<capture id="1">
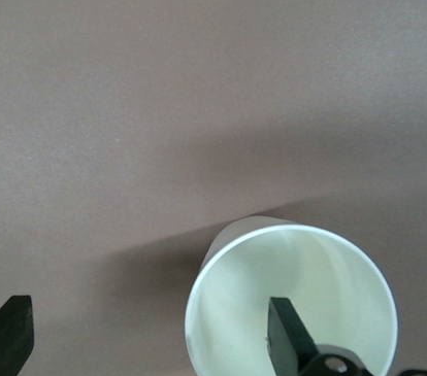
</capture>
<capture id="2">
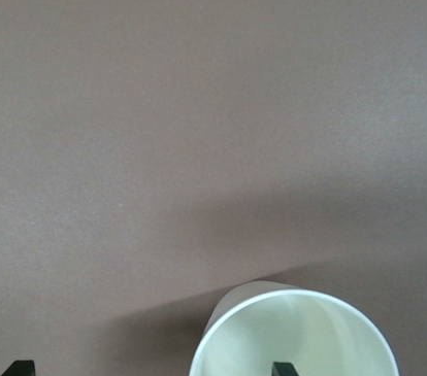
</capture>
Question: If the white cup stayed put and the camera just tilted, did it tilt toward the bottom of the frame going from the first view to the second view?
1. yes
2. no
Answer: 2.

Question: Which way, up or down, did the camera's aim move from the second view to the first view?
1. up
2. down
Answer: 2.

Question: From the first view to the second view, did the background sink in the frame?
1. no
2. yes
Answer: 2.

